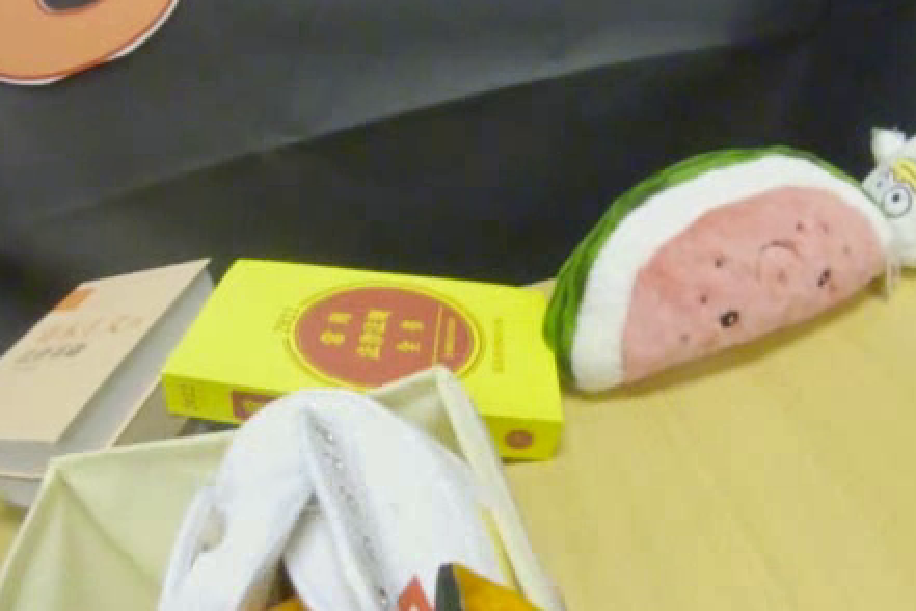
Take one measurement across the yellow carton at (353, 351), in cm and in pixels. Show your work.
Real span ≈ 26.5 cm
Edge pixels: (187, 330), (558, 378)
Apparent span = √((558 − 187)² + (378 − 330)²) = 374 px
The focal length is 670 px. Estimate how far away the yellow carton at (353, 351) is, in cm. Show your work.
Distance from the camera = focal length × real span ÷ apparent span = 670 × 26.5 ÷ 374 = 47.5 cm
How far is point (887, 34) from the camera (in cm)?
66.3
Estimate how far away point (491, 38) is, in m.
0.659
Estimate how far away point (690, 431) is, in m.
0.408
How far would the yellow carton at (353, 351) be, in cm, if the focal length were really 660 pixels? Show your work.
Distance from the camera = focal length × real span ÷ apparent span = 660 × 26.5 ÷ 374 = 46.8 cm
